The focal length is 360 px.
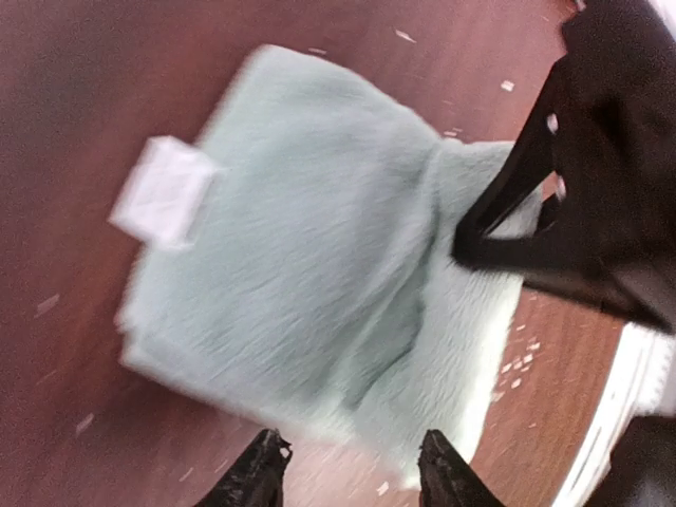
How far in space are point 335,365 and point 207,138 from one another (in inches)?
3.88

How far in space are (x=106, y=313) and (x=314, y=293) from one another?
0.078 meters

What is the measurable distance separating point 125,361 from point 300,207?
88mm

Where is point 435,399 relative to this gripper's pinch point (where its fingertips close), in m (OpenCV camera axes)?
(0.030, -0.006, 0.022)

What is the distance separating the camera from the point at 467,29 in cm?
17.0

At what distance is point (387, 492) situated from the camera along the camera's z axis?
0.472ft

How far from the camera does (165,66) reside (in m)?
0.115

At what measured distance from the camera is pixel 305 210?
0.426 ft

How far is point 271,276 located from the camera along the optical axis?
0.414ft

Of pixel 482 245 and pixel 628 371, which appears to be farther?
pixel 628 371

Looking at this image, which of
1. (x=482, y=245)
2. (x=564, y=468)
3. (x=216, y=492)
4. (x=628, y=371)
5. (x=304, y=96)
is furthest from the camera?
(x=628, y=371)

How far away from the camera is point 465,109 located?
164mm

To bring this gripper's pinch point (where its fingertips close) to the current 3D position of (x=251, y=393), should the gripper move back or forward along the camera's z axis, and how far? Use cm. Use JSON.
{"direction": "forward", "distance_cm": 3.1}

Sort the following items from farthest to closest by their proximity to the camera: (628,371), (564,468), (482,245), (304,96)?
1. (628,371)
2. (564,468)
3. (304,96)
4. (482,245)

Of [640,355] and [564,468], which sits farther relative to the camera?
[640,355]

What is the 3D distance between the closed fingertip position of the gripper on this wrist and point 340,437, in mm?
48

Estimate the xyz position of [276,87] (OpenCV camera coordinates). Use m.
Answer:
(-0.028, -0.070, 0.127)

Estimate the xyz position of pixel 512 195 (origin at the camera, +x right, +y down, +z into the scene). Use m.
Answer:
(0.055, -0.023, 0.108)

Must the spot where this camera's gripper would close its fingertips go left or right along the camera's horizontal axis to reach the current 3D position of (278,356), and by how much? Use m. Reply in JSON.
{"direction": "left", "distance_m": 0.026}

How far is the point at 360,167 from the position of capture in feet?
0.436

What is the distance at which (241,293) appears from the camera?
123mm

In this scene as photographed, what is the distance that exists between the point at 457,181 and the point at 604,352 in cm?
19.2

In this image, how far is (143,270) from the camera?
0.113 m

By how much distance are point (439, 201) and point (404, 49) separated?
8.6cm

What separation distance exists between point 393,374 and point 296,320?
0.136 ft

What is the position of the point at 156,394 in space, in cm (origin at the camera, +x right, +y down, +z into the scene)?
(-7.0, 4.8, 11.3)

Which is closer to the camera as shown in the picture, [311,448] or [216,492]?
[216,492]
